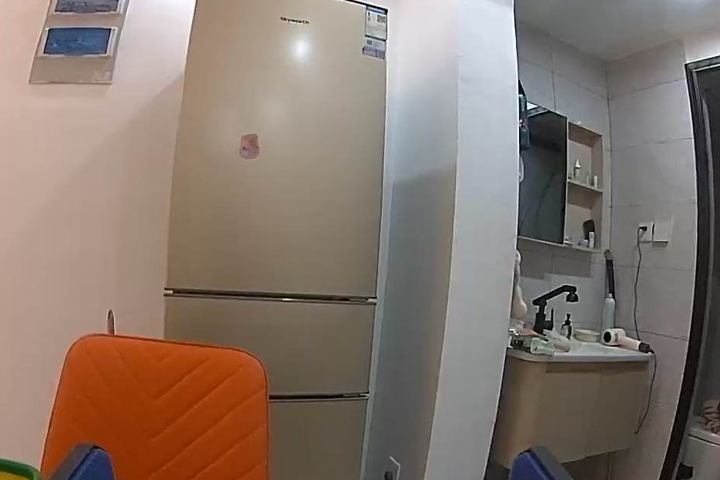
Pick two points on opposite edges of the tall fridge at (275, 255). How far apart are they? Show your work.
Physical span ≈ 49.9 cm
Opposite edges: (169, 249), (377, 262)
Apparent span = √((377 − 169)² + (262 − 249)²) = 208 px
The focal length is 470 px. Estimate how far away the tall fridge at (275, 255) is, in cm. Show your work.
Distance = focal length × physical span ÷ apparent span = 470 × 49.9 ÷ 208 = 112.8 cm
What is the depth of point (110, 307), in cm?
148.3
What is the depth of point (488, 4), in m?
1.24
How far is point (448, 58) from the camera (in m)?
1.29
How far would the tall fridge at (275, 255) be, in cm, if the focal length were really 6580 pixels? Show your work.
Distance = focal length × physical span ÷ apparent span = 6580 × 49.9 ÷ 208 = 1578.6 cm
